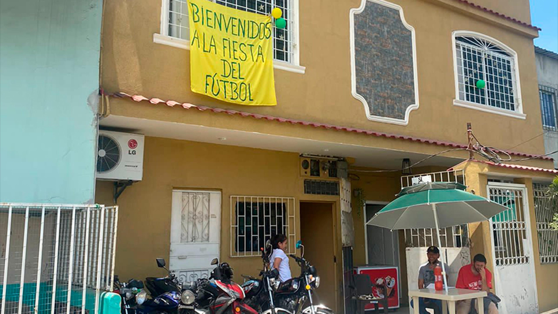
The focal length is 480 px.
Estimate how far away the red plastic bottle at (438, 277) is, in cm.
701.6
